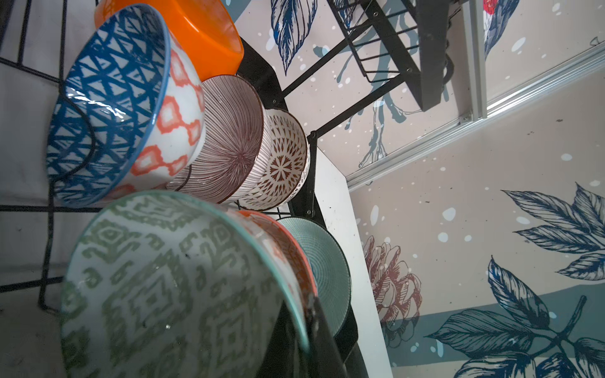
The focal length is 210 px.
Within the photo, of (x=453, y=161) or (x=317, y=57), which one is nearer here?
(x=317, y=57)

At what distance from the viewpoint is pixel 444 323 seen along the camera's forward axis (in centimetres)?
48.0

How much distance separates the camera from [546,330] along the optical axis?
1.277 ft

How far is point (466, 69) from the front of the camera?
522 mm

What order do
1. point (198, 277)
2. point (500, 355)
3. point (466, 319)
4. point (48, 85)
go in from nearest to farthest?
point (198, 277) < point (48, 85) < point (500, 355) < point (466, 319)

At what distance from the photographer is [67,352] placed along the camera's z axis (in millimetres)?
97

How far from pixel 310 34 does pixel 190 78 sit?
42.9 centimetres

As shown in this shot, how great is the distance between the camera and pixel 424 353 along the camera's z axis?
1.576 ft

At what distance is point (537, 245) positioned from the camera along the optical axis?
1.441 feet

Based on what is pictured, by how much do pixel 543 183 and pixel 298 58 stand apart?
0.608 metres

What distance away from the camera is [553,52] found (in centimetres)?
51.6

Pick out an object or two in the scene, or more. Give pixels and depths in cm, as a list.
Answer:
- green-patterned bowl (164,288): 12.6 cm
- orange bowl (196,32): 17.4 cm

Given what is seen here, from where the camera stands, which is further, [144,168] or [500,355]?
[500,355]

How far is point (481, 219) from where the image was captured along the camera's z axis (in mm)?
515

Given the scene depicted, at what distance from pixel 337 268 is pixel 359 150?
568 mm

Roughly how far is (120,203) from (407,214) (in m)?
0.673

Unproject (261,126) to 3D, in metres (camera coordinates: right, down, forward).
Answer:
(-0.031, -0.044, 0.167)

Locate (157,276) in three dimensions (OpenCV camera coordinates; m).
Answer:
(-0.083, 0.049, 0.123)
